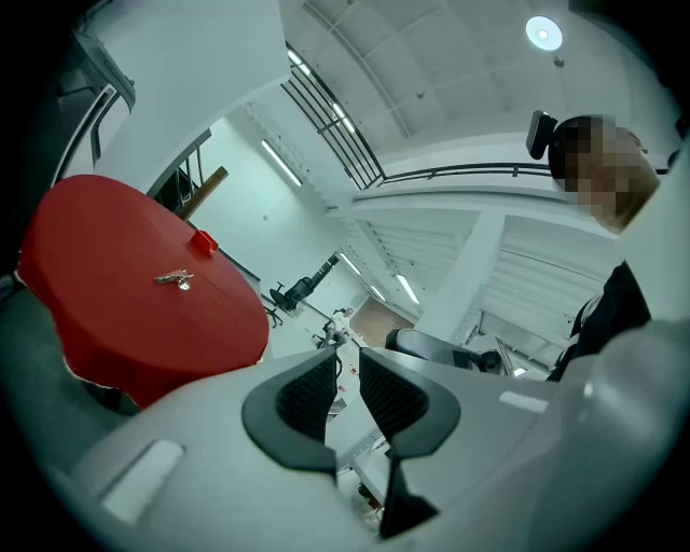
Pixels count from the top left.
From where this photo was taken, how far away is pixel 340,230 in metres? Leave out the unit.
4.56

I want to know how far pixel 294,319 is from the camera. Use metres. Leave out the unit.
4.55

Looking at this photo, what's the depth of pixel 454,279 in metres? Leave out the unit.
1.01

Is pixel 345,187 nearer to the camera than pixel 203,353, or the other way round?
pixel 203,353

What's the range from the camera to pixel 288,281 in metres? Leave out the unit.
4.31

